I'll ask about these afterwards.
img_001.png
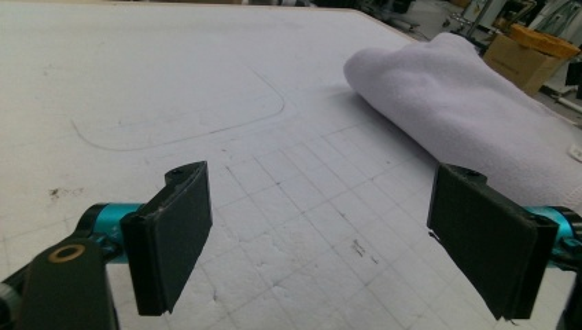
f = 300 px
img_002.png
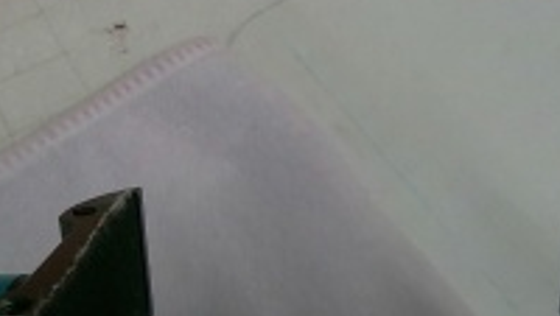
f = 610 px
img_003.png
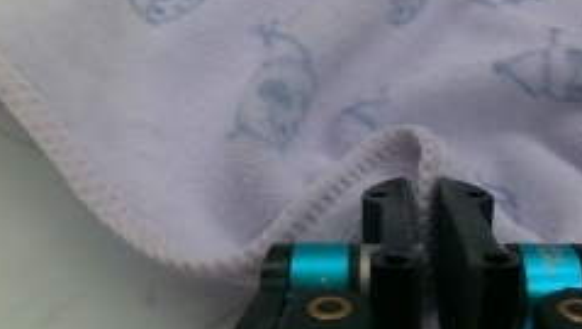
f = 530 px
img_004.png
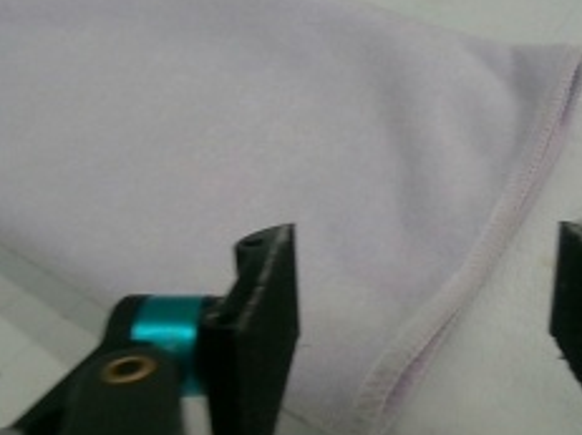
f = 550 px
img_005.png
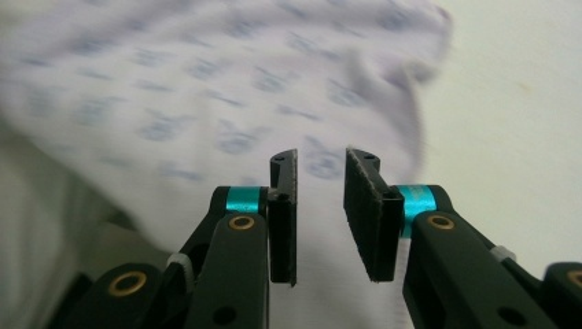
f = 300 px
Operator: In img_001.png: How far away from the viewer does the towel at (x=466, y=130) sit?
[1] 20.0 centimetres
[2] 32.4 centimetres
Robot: 1
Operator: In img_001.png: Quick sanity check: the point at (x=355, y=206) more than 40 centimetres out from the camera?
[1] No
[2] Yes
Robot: 1
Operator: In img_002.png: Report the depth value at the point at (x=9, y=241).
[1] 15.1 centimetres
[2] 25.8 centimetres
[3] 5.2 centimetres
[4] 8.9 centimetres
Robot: 1
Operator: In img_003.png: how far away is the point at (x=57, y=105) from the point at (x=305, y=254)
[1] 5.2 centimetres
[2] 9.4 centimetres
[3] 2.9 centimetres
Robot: 1
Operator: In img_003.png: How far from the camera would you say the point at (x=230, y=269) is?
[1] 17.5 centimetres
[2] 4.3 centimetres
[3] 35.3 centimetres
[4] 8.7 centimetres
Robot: 4
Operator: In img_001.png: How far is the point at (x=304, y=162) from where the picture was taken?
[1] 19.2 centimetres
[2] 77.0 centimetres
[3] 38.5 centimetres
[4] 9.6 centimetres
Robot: 1
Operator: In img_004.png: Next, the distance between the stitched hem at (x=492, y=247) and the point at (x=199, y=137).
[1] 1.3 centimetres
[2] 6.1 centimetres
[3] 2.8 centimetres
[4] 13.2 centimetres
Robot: 4
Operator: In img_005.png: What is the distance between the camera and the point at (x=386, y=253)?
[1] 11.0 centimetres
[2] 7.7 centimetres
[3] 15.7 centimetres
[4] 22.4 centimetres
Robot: 2
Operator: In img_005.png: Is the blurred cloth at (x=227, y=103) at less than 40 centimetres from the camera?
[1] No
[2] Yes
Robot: 2
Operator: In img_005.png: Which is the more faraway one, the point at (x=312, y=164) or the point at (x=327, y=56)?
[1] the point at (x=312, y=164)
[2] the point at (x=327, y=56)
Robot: 2
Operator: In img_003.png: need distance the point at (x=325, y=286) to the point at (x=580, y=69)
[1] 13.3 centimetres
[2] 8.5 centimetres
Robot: 2
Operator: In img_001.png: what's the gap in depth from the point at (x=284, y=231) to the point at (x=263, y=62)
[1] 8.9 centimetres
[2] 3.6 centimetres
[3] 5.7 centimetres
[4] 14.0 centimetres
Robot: 4
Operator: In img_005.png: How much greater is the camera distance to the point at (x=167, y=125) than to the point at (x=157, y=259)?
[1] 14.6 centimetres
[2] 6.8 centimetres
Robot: 2
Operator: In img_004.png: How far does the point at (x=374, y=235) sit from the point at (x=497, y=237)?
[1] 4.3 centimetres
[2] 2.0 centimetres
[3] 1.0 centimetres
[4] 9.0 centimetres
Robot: 1
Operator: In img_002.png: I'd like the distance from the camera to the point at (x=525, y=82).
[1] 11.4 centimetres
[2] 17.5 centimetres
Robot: 2
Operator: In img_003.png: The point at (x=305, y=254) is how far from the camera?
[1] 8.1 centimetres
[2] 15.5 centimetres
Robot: 1
